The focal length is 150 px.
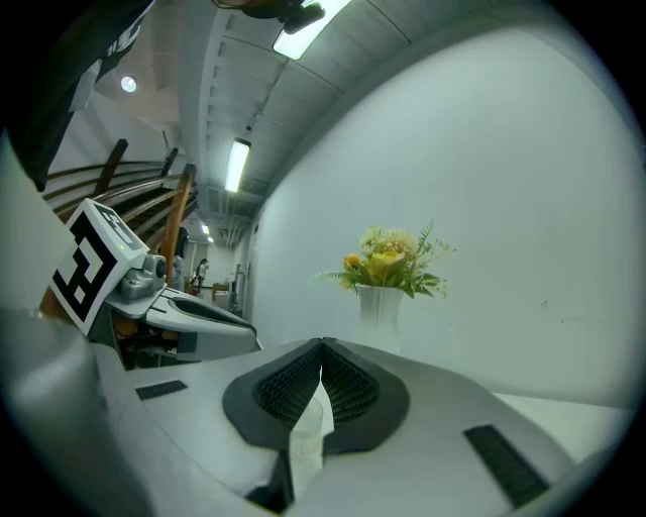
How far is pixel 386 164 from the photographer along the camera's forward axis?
56.6cm

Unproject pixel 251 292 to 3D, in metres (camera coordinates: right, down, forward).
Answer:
(-1.094, 0.516, 2.160)

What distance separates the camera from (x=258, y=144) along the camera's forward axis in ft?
5.307

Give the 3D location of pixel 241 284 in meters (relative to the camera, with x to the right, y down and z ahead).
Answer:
(-1.666, 0.524, 2.851)

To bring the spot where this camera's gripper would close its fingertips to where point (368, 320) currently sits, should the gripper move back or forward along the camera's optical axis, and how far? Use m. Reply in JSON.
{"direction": "forward", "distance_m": 0.108}

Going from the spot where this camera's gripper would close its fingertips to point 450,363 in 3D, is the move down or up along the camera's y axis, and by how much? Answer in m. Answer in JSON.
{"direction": "down", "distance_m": 0.227}

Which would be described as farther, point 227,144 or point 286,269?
point 227,144

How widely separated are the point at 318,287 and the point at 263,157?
2.052 m

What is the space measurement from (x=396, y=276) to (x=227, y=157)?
2.580m

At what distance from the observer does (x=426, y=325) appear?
0.370 meters

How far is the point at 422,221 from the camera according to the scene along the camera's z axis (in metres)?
0.429

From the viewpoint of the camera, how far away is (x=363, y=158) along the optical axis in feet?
2.233

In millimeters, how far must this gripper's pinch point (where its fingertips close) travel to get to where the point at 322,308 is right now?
716

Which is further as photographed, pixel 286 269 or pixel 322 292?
pixel 286 269

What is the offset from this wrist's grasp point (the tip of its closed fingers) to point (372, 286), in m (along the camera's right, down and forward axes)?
(0.080, -0.011, 0.113)

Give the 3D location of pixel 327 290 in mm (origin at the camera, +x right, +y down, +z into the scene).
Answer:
(19, 166, 781)

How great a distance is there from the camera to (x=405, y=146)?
0.490 m

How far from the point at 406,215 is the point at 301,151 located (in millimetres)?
1516

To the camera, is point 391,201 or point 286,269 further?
point 286,269

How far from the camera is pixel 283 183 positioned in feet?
5.823

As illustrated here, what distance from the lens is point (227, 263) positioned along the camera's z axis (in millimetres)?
3465

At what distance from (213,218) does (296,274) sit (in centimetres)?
351.3

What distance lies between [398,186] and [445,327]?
498mm

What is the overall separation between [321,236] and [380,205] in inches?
15.86

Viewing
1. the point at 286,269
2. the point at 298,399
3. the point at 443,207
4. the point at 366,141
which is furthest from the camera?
the point at 286,269

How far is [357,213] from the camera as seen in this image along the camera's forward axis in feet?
2.200

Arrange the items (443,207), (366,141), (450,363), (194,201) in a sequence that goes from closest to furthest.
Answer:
(450,363), (443,207), (366,141), (194,201)
